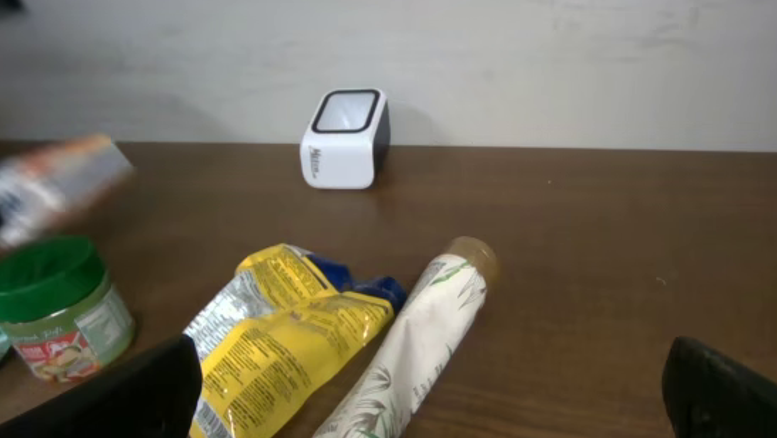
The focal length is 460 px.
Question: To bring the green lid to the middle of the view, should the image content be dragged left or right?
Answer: right

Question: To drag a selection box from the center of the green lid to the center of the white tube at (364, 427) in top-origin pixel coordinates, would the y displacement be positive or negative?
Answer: positive

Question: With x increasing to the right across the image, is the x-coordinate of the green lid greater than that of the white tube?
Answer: no

